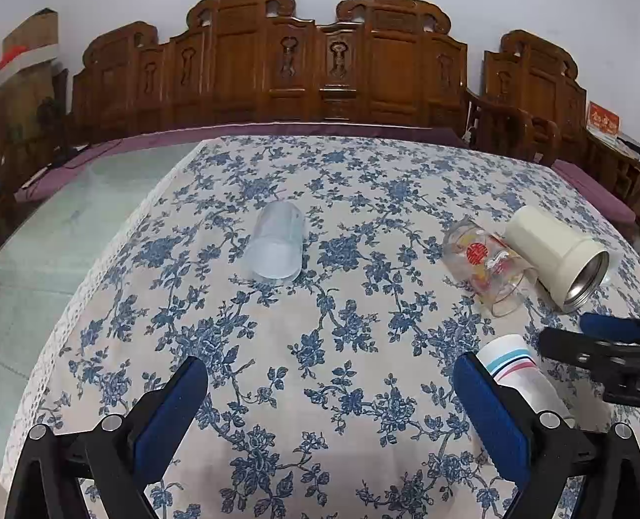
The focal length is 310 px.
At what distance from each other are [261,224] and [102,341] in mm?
210

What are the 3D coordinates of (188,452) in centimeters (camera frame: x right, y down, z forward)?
(-9.8, 14.0, 17.6)

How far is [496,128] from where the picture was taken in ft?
2.96

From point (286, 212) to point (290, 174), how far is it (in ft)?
0.74

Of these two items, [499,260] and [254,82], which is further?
[254,82]

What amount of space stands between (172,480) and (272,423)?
0.09m

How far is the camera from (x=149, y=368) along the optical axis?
22.8 cm

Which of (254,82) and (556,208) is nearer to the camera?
(556,208)

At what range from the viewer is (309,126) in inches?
46.62

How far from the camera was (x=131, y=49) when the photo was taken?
1.09 m

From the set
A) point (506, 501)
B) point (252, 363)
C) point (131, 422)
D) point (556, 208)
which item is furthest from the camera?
point (556, 208)

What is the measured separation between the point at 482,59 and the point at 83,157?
199.7 cm

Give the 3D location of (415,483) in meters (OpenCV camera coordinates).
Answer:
(0.065, 0.155, 0.162)

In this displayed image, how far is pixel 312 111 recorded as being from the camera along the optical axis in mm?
1260

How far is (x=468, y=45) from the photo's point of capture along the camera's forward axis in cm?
108.5

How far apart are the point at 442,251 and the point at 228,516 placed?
353 mm

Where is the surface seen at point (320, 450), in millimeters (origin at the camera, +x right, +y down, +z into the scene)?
(-1, 134, 185)

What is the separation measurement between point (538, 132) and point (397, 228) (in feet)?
2.78

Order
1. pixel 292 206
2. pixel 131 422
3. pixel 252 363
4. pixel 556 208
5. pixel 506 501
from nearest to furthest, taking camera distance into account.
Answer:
1. pixel 131 422
2. pixel 506 501
3. pixel 252 363
4. pixel 292 206
5. pixel 556 208

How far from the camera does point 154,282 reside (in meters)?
0.31

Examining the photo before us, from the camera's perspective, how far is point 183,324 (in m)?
0.27

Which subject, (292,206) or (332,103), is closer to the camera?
(292,206)

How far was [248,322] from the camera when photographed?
0.900ft
